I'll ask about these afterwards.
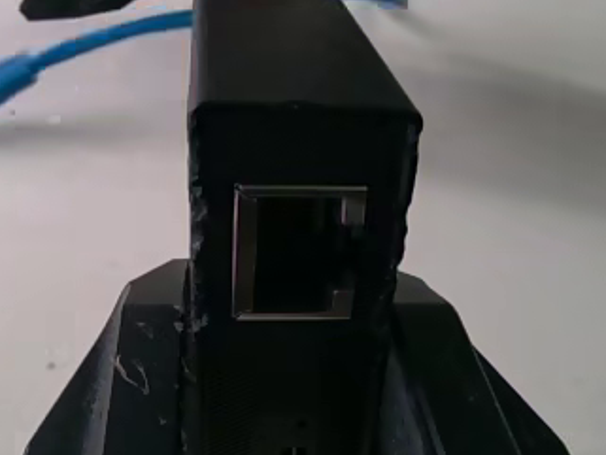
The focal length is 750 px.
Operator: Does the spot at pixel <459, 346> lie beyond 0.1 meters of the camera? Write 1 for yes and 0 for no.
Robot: 0
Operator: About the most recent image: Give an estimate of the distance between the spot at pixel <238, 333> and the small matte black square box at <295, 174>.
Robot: ~0.017 meters
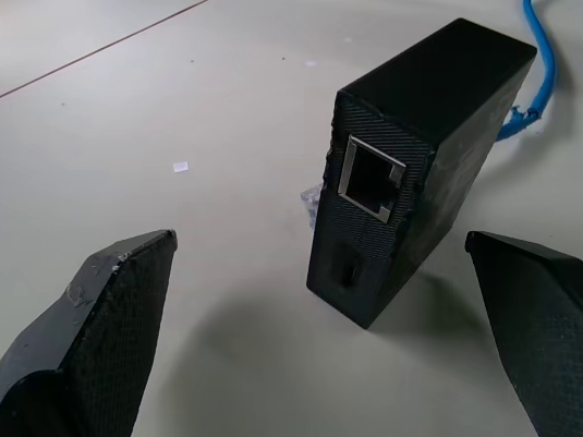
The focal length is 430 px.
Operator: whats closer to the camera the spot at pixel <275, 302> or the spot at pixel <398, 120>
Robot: the spot at pixel <398, 120>
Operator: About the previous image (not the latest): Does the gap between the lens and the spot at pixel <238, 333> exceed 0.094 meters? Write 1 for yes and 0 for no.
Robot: 0
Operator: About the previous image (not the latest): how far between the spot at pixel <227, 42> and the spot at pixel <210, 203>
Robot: ~0.022 meters
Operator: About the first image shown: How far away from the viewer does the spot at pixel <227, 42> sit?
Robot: ~0.082 meters
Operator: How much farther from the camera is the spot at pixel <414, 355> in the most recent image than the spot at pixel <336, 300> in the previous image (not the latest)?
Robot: 0.027 meters
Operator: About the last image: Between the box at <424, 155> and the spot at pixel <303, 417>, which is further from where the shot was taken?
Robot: the spot at pixel <303, 417>
